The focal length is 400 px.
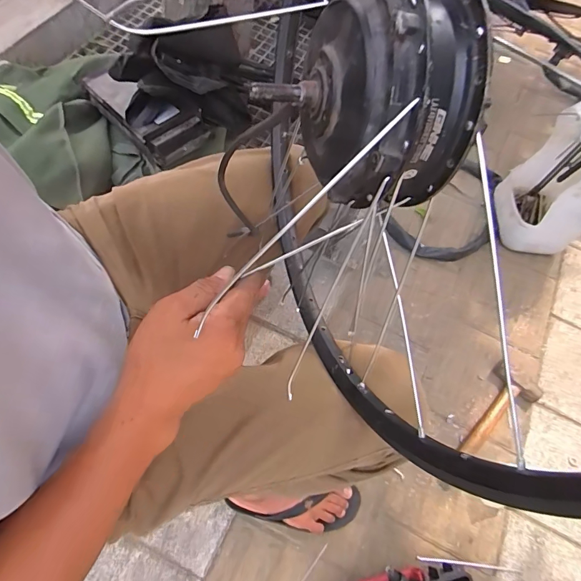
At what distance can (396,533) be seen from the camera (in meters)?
0.785

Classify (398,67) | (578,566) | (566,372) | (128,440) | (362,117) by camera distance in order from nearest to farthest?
1. (398,67)
2. (362,117)
3. (128,440)
4. (578,566)
5. (566,372)

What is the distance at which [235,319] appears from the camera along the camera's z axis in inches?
13.00

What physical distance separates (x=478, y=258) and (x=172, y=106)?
0.831 m

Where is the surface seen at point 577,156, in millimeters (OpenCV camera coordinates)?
(712, -332, 1020)

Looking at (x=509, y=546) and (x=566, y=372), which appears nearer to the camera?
(x=509, y=546)

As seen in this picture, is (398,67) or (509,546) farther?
(509,546)

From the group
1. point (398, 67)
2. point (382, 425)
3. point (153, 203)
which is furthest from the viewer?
point (153, 203)

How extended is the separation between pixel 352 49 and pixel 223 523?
2.622 feet

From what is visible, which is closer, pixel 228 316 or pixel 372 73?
pixel 372 73

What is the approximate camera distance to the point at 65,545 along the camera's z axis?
28.5cm

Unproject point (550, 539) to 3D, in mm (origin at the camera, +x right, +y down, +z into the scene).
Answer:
(515, 495, 794)

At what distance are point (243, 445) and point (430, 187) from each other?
0.986 ft

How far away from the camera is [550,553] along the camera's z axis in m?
0.782

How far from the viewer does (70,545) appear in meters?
0.288

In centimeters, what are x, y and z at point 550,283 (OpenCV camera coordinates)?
(67.6, -1.9, 106.1)

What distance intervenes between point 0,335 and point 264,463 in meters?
0.273

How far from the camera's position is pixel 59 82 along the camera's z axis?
41.88 inches

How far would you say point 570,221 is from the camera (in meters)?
0.998

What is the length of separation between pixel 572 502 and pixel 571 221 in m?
0.989

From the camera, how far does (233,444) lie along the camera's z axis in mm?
410

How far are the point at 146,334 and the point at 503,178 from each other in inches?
45.50

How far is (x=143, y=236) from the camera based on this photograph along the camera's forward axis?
505mm
